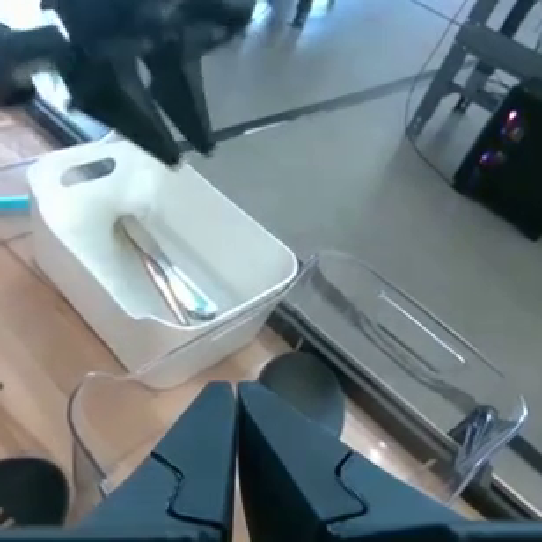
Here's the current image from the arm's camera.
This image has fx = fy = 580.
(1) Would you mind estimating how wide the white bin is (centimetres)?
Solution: The white bin: about 21 centimeters.
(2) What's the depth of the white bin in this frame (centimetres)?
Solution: About 42 centimeters.
